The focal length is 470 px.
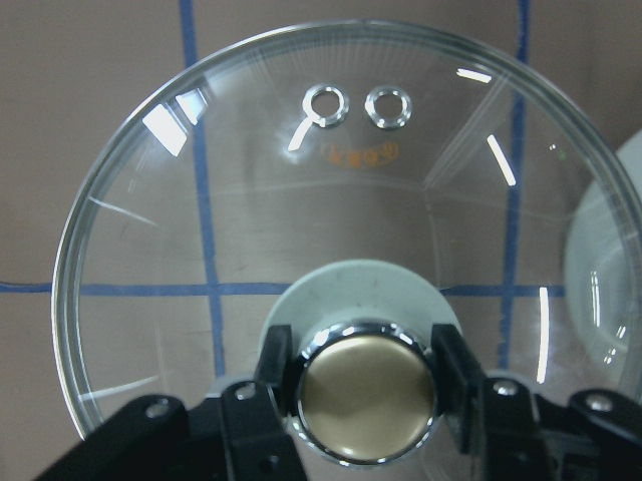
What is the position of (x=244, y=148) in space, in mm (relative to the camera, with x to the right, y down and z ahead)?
(-65, -69, 356)

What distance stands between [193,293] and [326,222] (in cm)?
12.4

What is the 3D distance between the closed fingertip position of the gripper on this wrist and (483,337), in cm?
26.5

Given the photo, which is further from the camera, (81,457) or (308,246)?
(308,246)

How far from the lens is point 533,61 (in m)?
0.348

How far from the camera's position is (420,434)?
5.35 inches

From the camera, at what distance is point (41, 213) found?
0.393 meters

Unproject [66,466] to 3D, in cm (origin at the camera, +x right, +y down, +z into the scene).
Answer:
(-4.8, 4.2, 8.6)

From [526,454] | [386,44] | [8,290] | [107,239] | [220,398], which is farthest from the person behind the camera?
[8,290]

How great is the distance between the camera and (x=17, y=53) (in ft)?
1.192

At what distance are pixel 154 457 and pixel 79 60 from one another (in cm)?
36.1

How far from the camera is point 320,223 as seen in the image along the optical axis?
0.377m

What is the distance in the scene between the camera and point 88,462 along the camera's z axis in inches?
3.44

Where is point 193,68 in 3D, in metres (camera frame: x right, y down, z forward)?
(-0.056, -0.071, 0.194)

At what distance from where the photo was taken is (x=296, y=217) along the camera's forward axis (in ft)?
1.236

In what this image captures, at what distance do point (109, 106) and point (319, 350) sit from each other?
32.0cm

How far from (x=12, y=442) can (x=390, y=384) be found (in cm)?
47.8

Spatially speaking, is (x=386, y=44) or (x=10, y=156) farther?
(x=10, y=156)

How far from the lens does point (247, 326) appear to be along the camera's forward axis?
389mm

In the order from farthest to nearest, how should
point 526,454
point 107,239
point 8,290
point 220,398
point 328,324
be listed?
point 8,290
point 107,239
point 328,324
point 220,398
point 526,454

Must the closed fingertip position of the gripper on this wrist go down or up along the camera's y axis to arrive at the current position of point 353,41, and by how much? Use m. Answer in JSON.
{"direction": "up", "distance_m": 0.119}

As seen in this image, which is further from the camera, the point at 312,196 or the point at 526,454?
the point at 312,196

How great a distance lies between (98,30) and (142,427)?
35.4cm

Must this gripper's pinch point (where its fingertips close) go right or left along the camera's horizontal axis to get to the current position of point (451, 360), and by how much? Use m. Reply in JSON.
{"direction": "right", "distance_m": 0.022}

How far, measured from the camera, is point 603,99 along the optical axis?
0.352 metres

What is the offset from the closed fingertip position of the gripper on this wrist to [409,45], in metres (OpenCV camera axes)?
(0.021, -0.116, 0.029)

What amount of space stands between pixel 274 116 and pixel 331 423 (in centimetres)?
25.5
